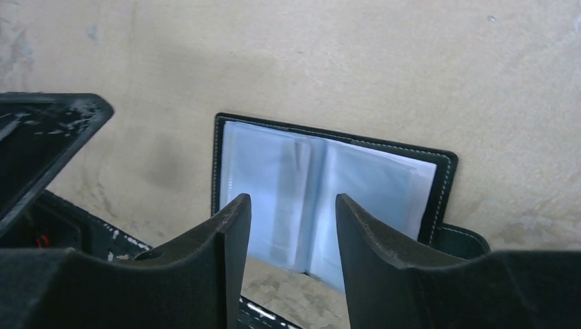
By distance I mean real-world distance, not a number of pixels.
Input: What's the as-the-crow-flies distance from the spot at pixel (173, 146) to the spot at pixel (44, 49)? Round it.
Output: about 7 inches
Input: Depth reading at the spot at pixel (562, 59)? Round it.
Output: about 5 inches
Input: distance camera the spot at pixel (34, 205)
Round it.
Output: about 13 inches
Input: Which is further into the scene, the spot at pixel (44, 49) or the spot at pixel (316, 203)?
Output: the spot at pixel (44, 49)
